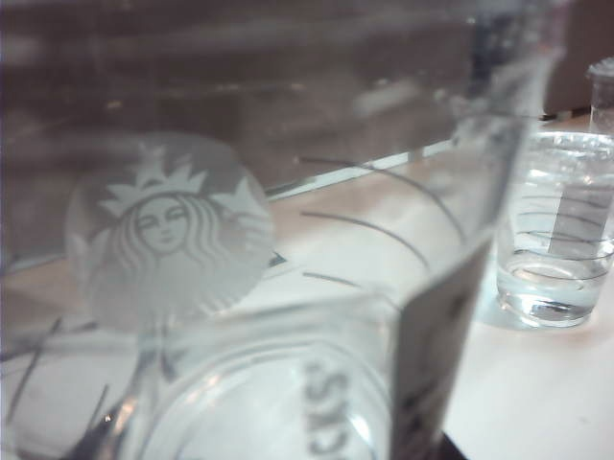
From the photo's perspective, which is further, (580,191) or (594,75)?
(594,75)

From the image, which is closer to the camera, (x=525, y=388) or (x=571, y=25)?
(x=525, y=388)

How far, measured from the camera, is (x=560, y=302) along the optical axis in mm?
275

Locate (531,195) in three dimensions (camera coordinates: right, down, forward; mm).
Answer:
(130, -21, 263)

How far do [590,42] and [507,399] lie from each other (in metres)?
0.80

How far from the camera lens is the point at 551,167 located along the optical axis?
10.26 inches

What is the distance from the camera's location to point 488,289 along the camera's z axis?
0.33 metres

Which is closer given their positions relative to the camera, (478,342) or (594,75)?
(478,342)

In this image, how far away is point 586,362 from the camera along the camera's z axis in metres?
0.25

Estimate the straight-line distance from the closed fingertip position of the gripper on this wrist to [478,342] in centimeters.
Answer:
21.4

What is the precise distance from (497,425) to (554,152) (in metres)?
0.17

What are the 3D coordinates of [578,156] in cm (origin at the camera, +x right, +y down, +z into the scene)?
(16.2, -4.6, 26.9)

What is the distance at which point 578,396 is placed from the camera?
0.759 ft

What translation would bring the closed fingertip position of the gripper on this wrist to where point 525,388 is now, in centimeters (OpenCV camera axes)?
(12.4, 4.8, 14.3)

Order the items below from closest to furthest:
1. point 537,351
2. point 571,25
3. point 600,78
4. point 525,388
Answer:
point 525,388
point 537,351
point 600,78
point 571,25

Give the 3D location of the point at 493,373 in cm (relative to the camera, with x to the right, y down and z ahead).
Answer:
(10.2, 8.1, 25.0)

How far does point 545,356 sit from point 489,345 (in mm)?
31

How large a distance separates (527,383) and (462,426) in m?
0.05

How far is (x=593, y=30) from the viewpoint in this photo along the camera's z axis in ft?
2.54

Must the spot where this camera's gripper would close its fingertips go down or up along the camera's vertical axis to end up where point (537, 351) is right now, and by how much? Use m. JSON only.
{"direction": "down", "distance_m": 0.035}

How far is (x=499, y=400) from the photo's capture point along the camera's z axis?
0.762ft

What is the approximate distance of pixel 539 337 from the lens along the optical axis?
0.906 feet

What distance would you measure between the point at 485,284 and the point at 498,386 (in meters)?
0.11

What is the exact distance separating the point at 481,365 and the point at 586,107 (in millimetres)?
815

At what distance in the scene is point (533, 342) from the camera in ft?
0.89

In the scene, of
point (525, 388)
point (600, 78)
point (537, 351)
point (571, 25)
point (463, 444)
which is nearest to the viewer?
point (463, 444)
